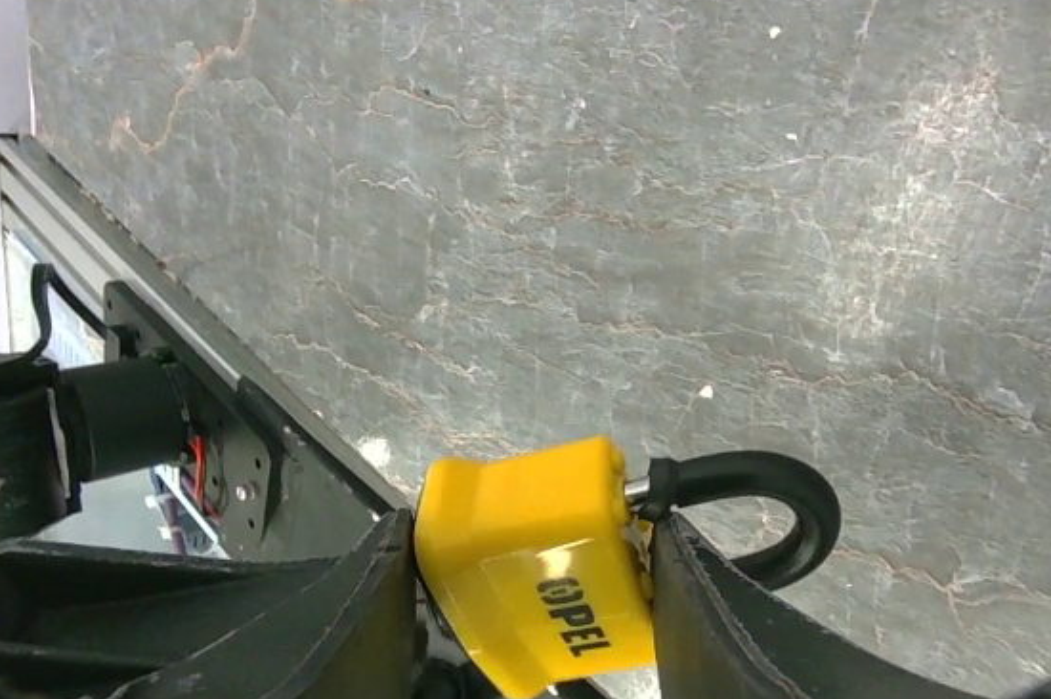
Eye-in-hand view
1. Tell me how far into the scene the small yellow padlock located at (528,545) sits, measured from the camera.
13.5cm
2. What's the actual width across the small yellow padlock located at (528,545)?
3.6cm
